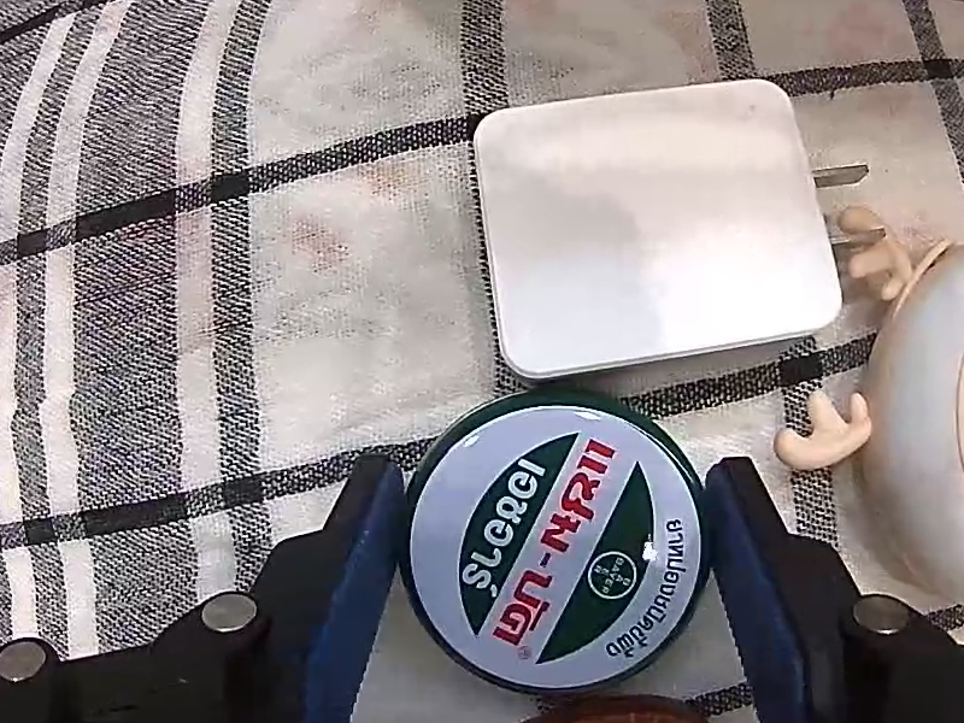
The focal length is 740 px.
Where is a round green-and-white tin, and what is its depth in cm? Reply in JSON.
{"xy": [551, 564], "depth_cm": 10.3}
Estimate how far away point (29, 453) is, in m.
0.118
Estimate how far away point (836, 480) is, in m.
0.128
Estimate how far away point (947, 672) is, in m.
0.063
